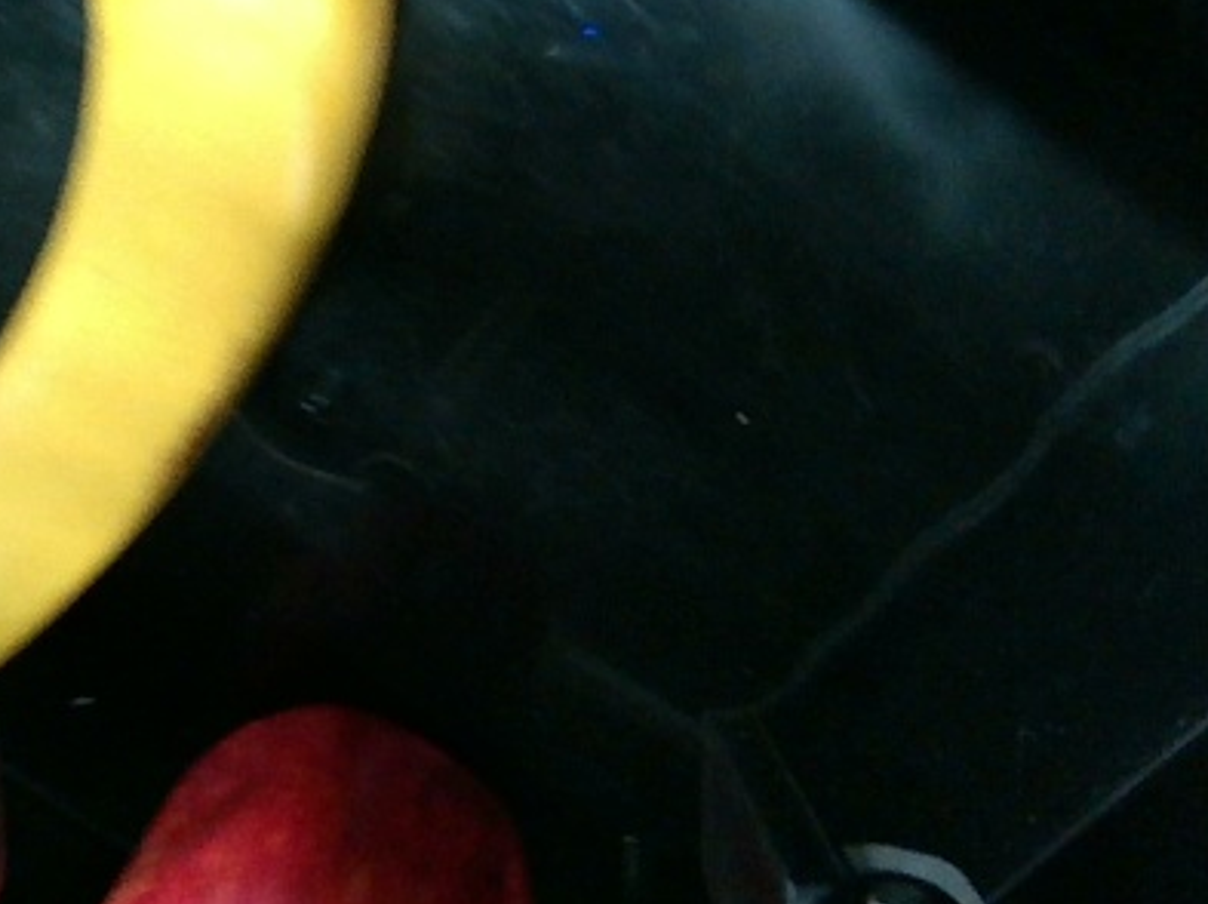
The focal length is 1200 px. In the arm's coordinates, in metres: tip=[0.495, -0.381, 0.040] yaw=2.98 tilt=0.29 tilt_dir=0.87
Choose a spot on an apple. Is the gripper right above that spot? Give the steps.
Apple: pixel (308, 871)
Spot straight below the gripper: (414, 557)
Gap right in the picture ≈ -0.008 m
Gap up in the picture ≈ -0.023 m
Picture right, in the arm's axes = (cos(yaw), sin(yaw)) = (cos(2.98), sin(2.98)) = (-0.987, 0.161)
Picture up, in the arm's axes = (-sin(yaw), cos(yaw)) = (-0.161, -0.987)
Move = gap right * picture right + gap up * picture up = -0.008 * (-0.987, 0.161) + (-0.023) * (-0.161, -0.987) = (0.012, 0.021) m
Target = tip + move = (0.495, -0.381) + (0.012, 0.021) = (0.507, -0.360) m
Distance to move = sqrt(0.012^2 + 0.021^2) = 0.024 m
Lined up (within 0.02 m)? 0.024 >= 0.02, so no
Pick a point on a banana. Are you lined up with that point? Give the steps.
Banana: pixel (142, 170)
Spot straight below the gripper: (414, 557)
Gap right in the picture ≈ -0.027 m
Gap up in the picture ≈ 0.078 m
Picture right, in the arm's axes = (cos(yaw), sin(yaw)) = (cos(2.98), sin(2.98)) = (-0.987, 0.161)
Picture up, in the arm's axes = (-sin(yaw), cos(yaw)) = (-0.161, -0.987)
Move = gap right * picture right + gap up * picture up = -0.027 * (-0.987, 0.161) + 0.078 * (-0.161, -0.987) = (0.014, -0.081) m
Target = tip + move = (0.495, -0.381) + (0.014, -0.081) = (0.509, -0.462) m
Distance to move = sqrt(0.014^2 + (-0.081)^2) = 0.082 m
Lined up (within 0.02 m)? 0.082 >= 0.02, so no
